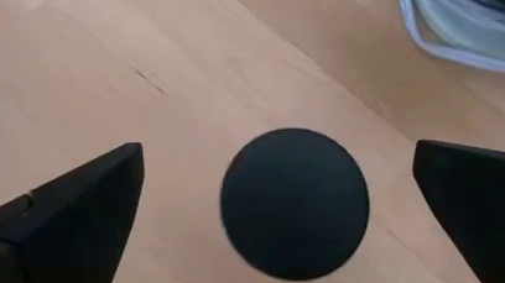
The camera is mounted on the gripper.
**Question:** Ignore everything else; how wide is the black round disc at <295, 192> (cm)? Digits only.
**Answer:** 4.5

